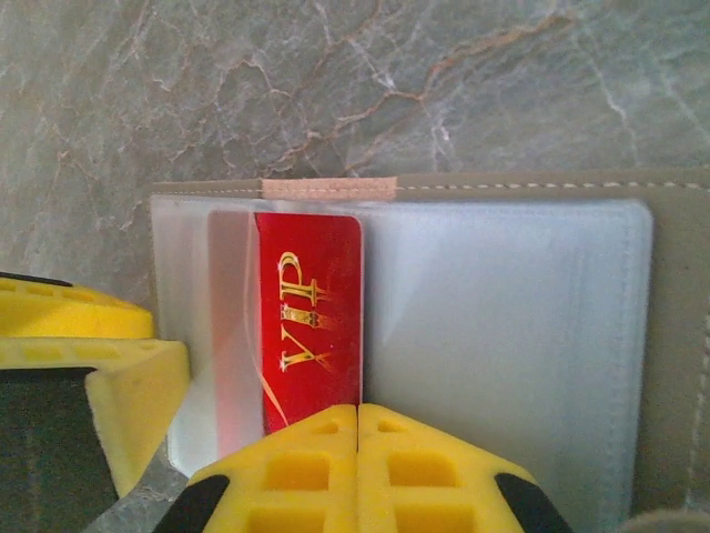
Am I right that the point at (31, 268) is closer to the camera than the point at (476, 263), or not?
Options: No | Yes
No
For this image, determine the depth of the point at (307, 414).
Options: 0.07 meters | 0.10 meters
0.10 meters
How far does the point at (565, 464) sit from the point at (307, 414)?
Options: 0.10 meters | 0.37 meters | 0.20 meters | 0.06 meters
0.06 meters
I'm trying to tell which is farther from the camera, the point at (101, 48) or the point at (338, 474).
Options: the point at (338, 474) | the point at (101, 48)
the point at (101, 48)
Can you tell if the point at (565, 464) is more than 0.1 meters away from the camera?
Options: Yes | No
No
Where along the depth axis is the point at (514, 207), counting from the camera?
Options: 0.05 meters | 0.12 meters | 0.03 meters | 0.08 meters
0.08 meters
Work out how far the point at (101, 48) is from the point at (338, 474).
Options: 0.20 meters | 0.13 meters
0.20 meters
